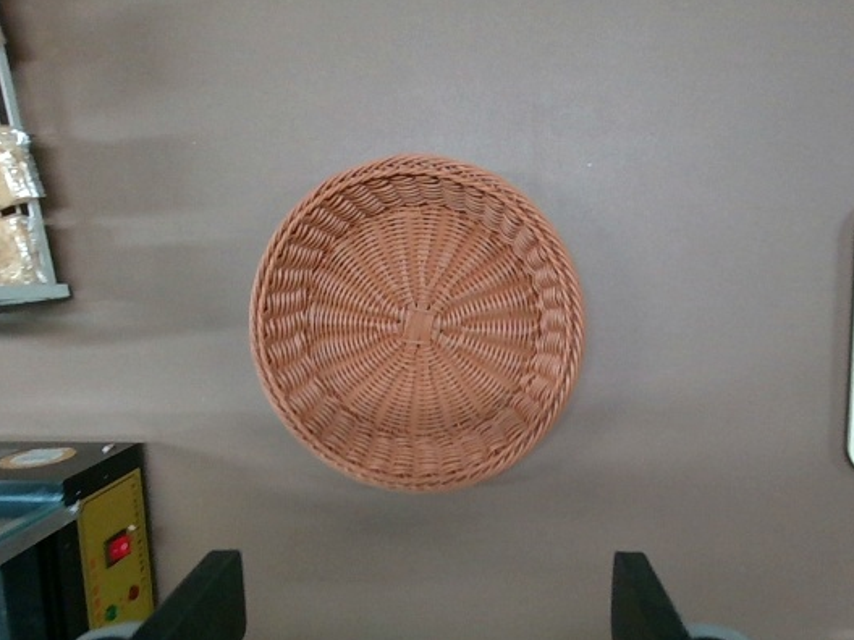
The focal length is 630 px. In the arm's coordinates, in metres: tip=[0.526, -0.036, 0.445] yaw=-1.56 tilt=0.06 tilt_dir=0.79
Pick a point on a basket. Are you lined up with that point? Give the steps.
Basket: pixel (414, 325)
Going straight down, the gripper lands at: (485, 361)
Offset right in the image ≈ -0.066 m
Offset up in the image ≈ 0.035 m
Image right, in the arm's axes = (cos(yaw), sin(yaw)) = (cos(-1.56), sin(-1.56)) = (0.011, -1.000)
Image up, in the arm's axes = (-sin(yaw), cos(yaw)) = (1.000, 0.011)
Move = offset right × image right + offset up × image up = -0.066 × (0.011, -1.000) + 0.035 × (1.000, 0.011) = (0.034, 0.066) m
Target = tip + move = (0.526, -0.036) + (0.034, 0.066) = (0.560, 0.030) m
Length of the move = √(0.034² + 0.066²) = 0.074 m
Lined up (within 0.02 m)? 0.074 ≥ 0.02, so no
